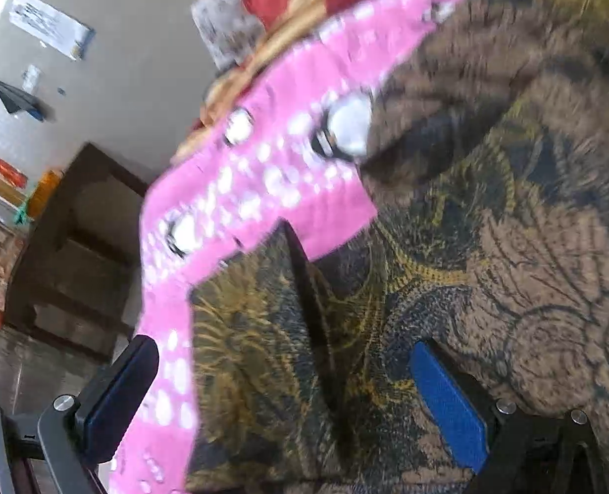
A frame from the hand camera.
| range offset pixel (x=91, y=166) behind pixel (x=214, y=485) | 45.3 inches. |
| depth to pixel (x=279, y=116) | 7.7 inches. |
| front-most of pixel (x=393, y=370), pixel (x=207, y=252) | Pixel (x=393, y=370). |
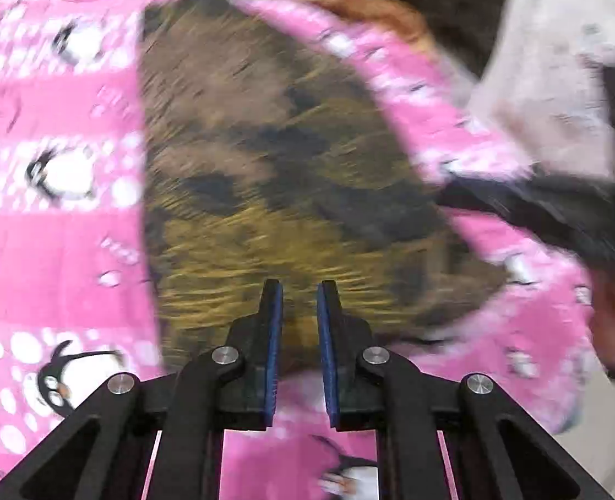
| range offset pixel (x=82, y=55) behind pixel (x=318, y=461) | 2.2 inches. |
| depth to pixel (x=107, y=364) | 5.2 inches. |
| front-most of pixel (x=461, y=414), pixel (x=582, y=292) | Pixel (x=461, y=414). |
